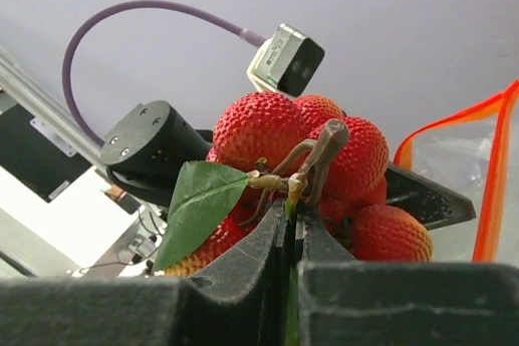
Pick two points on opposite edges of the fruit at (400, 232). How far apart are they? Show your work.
Real size ≈ 3.2 cm
Endpoints: (349, 232), (429, 233)
Size in the image = √((429 − 349)² + (233 − 232)²) = 80 px
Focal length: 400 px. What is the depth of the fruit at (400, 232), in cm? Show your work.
Distance from the camera = focal length × real size ÷ size in the image = 400 × 3.2 ÷ 80 = 16.0 cm
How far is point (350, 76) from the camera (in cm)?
67.0
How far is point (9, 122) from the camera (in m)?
1.113
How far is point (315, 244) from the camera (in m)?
0.098
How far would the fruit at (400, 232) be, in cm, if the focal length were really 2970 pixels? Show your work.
Distance from the camera = focal length × real size ÷ size in the image = 2970 × 3.2 ÷ 80 = 118.8 cm
